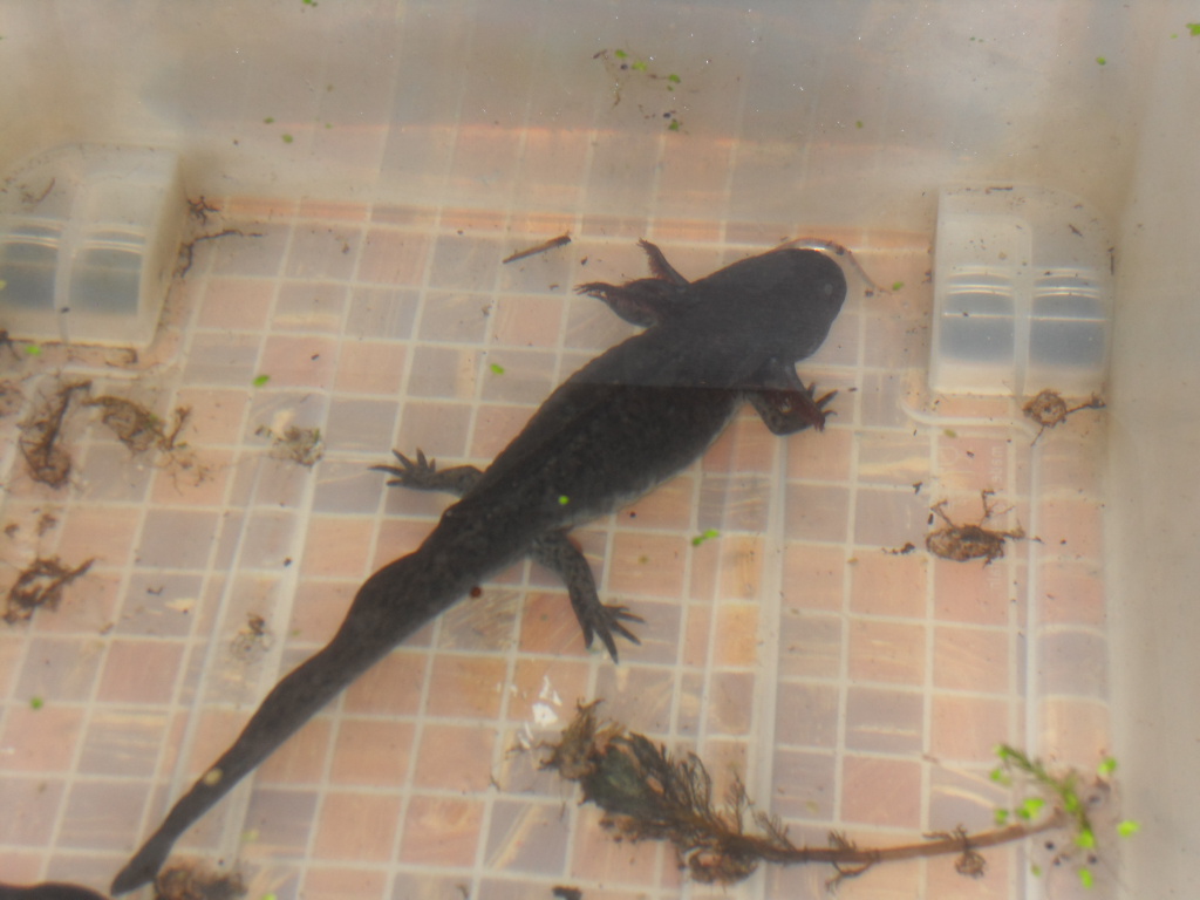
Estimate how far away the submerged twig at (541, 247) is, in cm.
82.3
